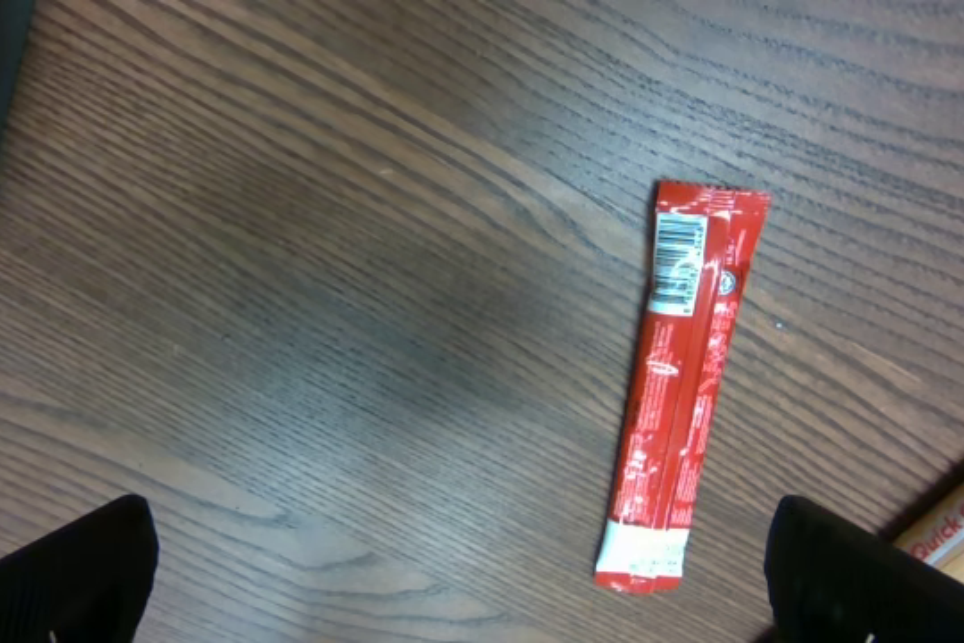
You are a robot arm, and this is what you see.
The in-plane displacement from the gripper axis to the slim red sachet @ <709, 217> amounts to 8.4 cm right and 2.1 cm up.
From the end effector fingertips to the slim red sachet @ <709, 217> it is 14.2 cm.
